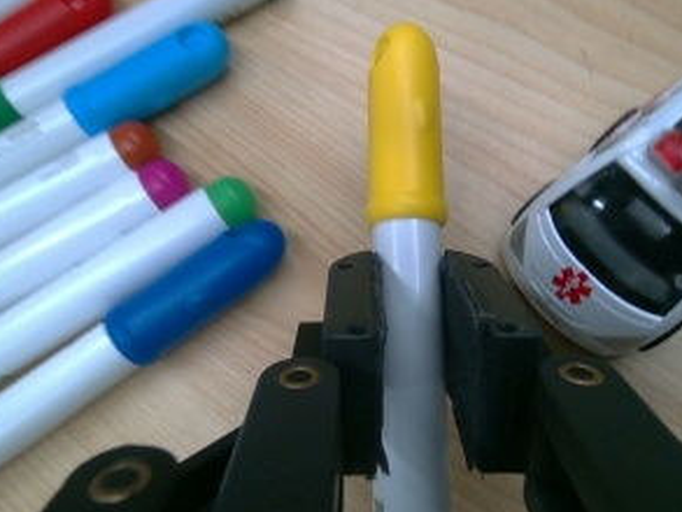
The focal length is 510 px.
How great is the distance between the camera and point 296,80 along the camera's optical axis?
152mm

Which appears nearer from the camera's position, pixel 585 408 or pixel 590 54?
pixel 585 408

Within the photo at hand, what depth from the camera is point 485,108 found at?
0.141 m

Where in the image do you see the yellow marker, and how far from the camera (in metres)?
[406,126], 0.100 metres

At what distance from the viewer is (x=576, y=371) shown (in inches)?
2.65

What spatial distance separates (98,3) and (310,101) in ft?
0.231

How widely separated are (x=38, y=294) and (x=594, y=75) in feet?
0.525

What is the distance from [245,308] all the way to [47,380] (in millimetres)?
50

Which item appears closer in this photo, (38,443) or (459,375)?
(459,375)

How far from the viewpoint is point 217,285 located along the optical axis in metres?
0.125

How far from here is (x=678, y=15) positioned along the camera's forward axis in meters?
0.140

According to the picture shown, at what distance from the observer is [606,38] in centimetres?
14.1

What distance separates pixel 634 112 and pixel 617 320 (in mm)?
52

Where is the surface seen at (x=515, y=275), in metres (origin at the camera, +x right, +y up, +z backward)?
(0.042, -0.005, -0.121)

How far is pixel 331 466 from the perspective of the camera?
0.053 m

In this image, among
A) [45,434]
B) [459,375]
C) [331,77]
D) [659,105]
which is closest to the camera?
[459,375]

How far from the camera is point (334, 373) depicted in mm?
68

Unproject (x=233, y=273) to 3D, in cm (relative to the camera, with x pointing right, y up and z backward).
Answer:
(-2.6, -0.4, -12.5)

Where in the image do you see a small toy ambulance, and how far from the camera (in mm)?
(676, 210), 91 mm
